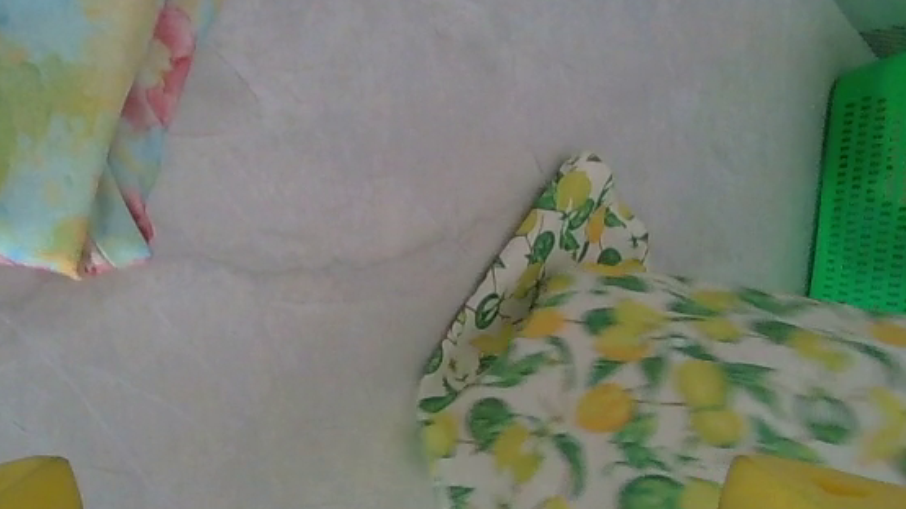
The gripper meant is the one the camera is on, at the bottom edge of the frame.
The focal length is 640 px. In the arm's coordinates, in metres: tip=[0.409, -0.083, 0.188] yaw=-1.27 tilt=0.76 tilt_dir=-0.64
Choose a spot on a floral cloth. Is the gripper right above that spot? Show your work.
Floral cloth: pixel (596, 392)
Where the gripper would land: (110, 335)
Gap right in the image ≈ 0.166 m
Gap up in the image ≈ -0.031 m
Image right, in the arm's axes = (cos(yaw), sin(yaw)) = (cos(-1.27), sin(-1.27)) = (0.296, -0.955)
Image up, in the arm's axes = (-sin(yaw), cos(yaw)) = (0.955, 0.296)
Move = gap right × image right + gap up × image up = 0.166 × (0.296, -0.955) + (-0.031) × (0.955, 0.296) = (0.020, -0.168) m
Goal = tip + move = (0.409, -0.083) + (0.020, -0.168) = (0.429, -0.251) m
Length of the move = √(0.020² + (-0.168)²) = 0.169 m
Lined up (within 0.02 m)? 0.169 ≥ 0.02, so no
